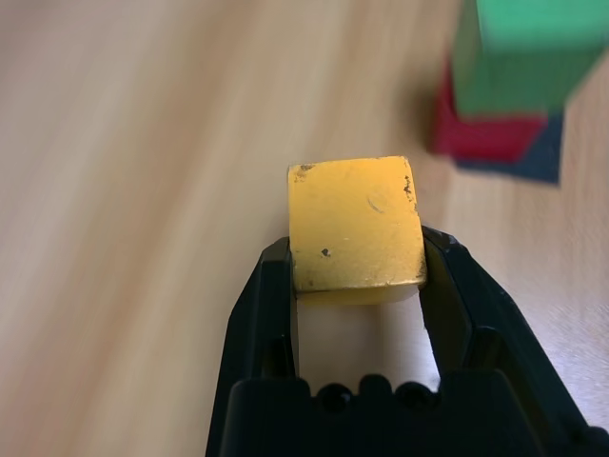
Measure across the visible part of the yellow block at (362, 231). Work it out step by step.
Real span ≈ 4.0 cm
Endpoints: (290, 239), (420, 225)
Span in pixels = √((420 - 290)² + (239 - 225)²) = 131 px
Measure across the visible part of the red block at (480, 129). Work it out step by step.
Real span ≈ 4.7 cm
Endpoints: (437, 109), (527, 151)
Span in pixels = √((527 - 437)² + (151 - 109)²) = 99 px
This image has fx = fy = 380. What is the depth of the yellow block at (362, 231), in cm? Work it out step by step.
Depth = focal length × real span / span in pixels = 380 × 4.0 / 131 = 11.6 cm
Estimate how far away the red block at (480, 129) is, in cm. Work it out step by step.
Depth = focal length × real span / span in pixels = 380 × 4.7 / 99 = 18.0 cm
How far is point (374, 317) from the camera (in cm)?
17.6
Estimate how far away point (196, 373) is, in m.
0.174
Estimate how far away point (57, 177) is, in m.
0.224
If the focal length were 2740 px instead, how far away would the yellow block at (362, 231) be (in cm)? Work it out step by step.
Depth = focal length × real span / span in pixels = 2740 × 4.0 / 131 = 83.7 cm
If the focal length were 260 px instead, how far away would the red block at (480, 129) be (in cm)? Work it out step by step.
Depth = focal length × real span / span in pixels = 260 × 4.7 / 99 = 12.3 cm
